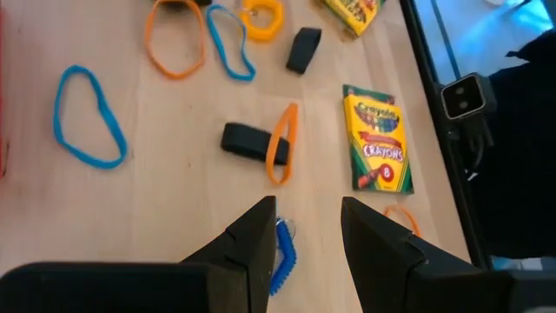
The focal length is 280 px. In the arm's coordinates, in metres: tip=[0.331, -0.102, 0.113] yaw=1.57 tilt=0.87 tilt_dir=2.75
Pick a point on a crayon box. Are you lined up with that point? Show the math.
Crayon box: pixel (379, 138)
Spot straight below the gripper: (232, 246)
Offset right in the image: about 0.137 m
Offset up in the image: about 0.109 m
Image right, in the arm's axes = (cos(yaw), sin(yaw)) = (cos(1.57), sin(1.57)) = (0.001, 1.000)
Image up, in the arm's axes = (-sin(yaw), cos(yaw)) = (-1.000, 0.001)
Move = offset right * image right + offset up * image up = 0.137 * (0.001, 1.000) + 0.109 * (-1.000, 0.001) = (-0.109, 0.137) m
Goal = tip + move = (0.331, -0.102) + (-0.109, 0.137) = (0.222, 0.035) m
Length of the move = sqrt((-0.109)^2 + 0.137^2) = 0.175 m
Lined up (within 0.02 m)? 0.175 >= 0.02, so no
